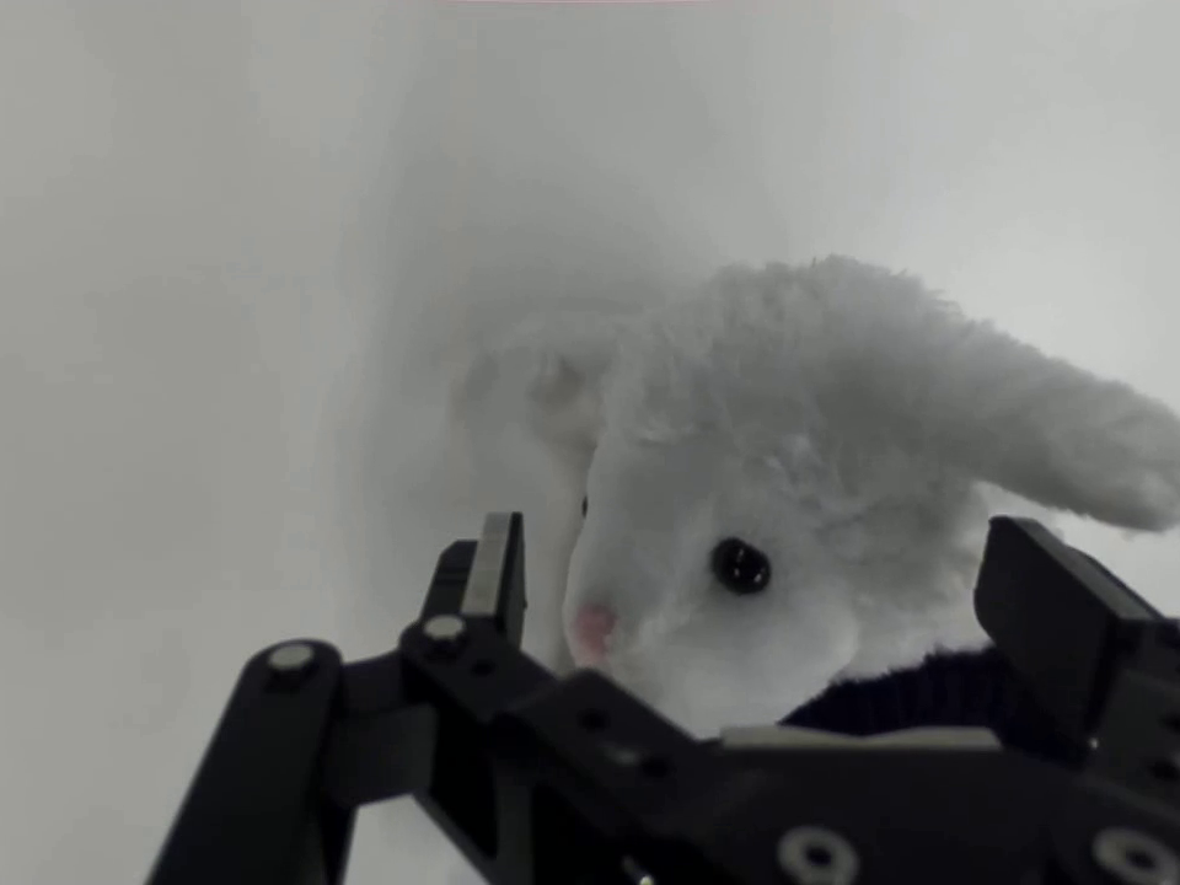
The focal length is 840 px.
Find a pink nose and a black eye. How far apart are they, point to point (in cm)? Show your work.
Pink nose: pixel (593, 628), depth ≈ 17.7 cm
Black eye: pixel (741, 567), depth ≈ 16.8 cm
Difference across the image ≈ 3.3 cm
Depth difference = 17.7 − 16.8 = 0.9 cm
Total distance = √(difference across the image² + depth difference²) = √(3.3² + 0.9²) = 3.4 cm
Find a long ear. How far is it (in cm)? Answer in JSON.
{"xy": [1098, 438], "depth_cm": 12.4}
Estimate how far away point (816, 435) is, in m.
0.160
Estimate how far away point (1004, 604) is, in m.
0.150
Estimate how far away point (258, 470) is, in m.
0.249
